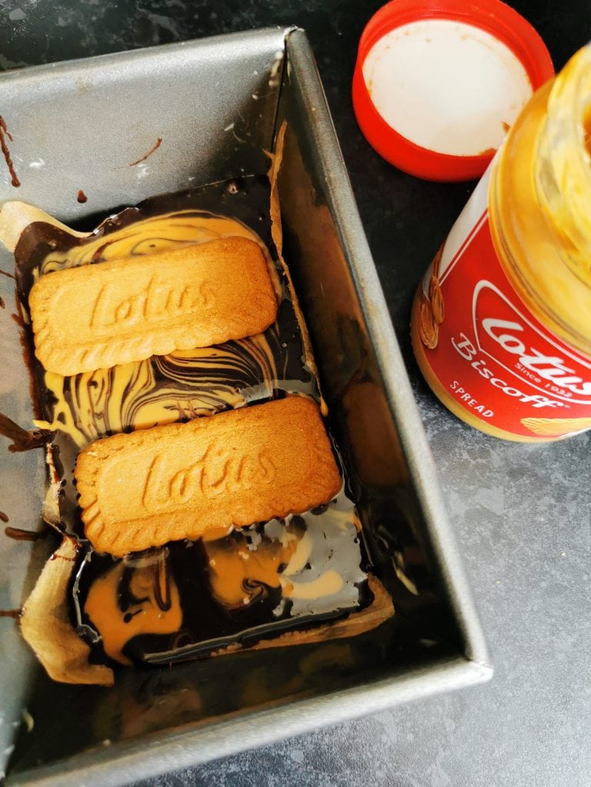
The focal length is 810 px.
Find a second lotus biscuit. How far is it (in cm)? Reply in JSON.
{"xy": [205, 476], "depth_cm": 23.7}
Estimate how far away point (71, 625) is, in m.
0.228
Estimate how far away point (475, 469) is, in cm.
23.9
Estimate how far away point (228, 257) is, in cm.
25.4
